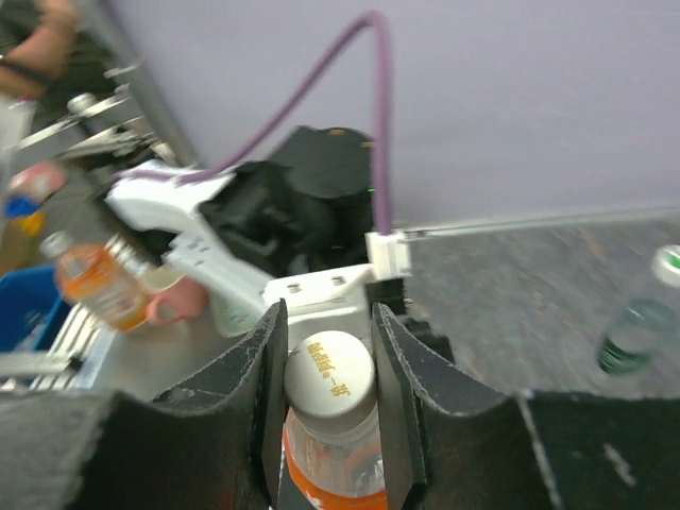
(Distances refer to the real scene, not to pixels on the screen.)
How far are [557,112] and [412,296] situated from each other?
0.340m

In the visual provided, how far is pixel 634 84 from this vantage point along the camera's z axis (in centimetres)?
54.9

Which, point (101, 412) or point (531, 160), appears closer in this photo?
point (101, 412)

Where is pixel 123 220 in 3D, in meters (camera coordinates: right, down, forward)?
(-0.237, -0.039, 0.457)

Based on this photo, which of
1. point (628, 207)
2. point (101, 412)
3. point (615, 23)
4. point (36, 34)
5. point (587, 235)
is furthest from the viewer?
point (36, 34)

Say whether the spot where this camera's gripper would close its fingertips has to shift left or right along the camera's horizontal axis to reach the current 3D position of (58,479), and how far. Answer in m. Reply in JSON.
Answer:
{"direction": "left", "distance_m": 0.019}

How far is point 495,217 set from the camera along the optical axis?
0.740m

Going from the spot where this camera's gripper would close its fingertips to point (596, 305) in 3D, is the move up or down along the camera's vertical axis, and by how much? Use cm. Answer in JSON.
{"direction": "down", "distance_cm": 4.8}

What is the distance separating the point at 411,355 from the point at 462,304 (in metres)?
0.555

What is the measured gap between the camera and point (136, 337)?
0.723 metres

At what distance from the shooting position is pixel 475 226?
2.359 ft

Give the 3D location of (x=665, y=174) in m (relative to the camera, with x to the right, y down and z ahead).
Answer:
(0.523, -0.130, 0.656)

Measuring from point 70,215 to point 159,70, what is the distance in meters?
2.304

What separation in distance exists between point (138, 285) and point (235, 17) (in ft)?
1.487

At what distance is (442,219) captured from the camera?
2.555ft

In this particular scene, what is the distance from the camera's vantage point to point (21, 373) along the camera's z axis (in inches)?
27.76

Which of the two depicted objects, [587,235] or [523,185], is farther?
[523,185]

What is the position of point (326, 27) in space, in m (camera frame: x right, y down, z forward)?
(-0.015, -0.292, 0.526)

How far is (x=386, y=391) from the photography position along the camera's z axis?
75mm

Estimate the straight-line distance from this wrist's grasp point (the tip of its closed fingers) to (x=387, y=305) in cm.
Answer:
3.3

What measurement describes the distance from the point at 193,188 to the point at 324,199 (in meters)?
0.191

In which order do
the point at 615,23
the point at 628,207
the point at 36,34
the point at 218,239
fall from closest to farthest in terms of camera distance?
the point at 218,239 → the point at 615,23 → the point at 628,207 → the point at 36,34

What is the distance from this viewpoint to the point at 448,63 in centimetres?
54.9

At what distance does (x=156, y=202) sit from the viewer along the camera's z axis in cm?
38.8

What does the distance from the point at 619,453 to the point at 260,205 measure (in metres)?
0.297

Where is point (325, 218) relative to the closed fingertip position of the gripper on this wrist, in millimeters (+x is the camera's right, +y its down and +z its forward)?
(-5, -42, 87)

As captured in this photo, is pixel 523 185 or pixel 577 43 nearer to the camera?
pixel 577 43
